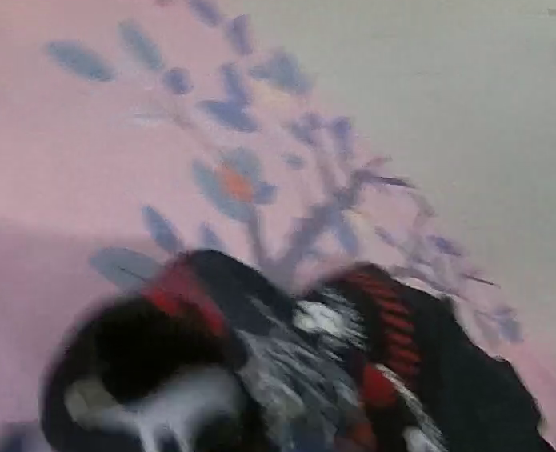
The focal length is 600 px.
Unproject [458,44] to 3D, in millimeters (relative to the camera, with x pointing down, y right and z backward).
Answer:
(-150, 152, -460)

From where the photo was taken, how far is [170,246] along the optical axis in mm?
259

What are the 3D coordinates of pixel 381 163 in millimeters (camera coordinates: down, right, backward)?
(-57, 94, -532)

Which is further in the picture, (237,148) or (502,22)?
(502,22)

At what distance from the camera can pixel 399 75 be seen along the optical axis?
0.485 meters

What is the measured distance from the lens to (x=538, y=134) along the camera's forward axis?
48.5cm

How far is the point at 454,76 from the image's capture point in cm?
47.6

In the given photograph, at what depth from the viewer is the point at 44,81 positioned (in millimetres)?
258

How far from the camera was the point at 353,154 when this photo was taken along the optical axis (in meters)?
0.516

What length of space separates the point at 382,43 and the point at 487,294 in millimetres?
267

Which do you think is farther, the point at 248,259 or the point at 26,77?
the point at 248,259

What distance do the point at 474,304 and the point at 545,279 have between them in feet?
0.264

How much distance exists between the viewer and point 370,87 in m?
0.496

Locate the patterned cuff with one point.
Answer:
(194, 410)

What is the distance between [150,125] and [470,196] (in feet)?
1.099

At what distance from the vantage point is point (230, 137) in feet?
1.177

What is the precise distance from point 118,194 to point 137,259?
3.3cm

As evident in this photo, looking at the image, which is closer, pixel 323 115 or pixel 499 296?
pixel 323 115
